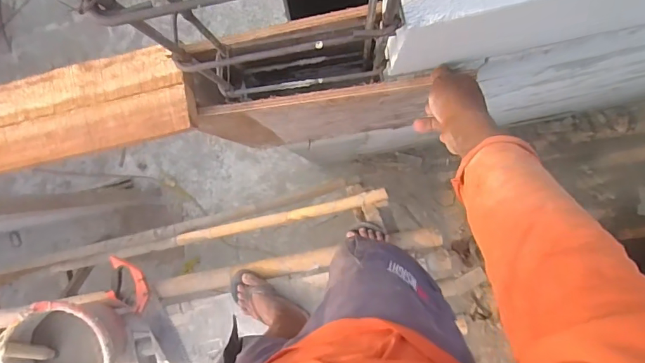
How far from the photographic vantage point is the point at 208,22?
262.3cm

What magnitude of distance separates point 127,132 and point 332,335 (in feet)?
1.154

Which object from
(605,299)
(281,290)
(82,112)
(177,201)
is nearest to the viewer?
(605,299)

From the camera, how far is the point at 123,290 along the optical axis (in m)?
1.224

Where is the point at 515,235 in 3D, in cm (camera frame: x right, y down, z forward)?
(15.2, 4.3, 36.5)

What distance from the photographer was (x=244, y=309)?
3.889 ft

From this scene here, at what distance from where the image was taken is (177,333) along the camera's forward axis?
1.228 meters

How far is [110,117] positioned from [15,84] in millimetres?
141

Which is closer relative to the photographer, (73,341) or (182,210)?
(73,341)

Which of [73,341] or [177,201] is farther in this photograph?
[177,201]

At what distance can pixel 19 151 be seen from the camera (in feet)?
1.861

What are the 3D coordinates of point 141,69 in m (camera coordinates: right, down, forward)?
(-0.228, -0.140, 0.554)

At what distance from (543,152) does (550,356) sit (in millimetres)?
2628

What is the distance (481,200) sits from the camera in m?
0.425

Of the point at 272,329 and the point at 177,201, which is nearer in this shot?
the point at 272,329

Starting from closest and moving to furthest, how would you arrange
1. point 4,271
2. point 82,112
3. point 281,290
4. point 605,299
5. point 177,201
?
point 605,299 → point 82,112 → point 281,290 → point 4,271 → point 177,201

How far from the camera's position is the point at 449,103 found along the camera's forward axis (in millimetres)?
502

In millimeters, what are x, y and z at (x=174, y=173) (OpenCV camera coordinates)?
(-938, -49, 2776)

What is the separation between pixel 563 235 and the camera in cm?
33.3

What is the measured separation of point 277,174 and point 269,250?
467 millimetres

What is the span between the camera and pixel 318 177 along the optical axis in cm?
272.4

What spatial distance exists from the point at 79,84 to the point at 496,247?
51.9 cm

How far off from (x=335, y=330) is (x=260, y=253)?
7.515 ft
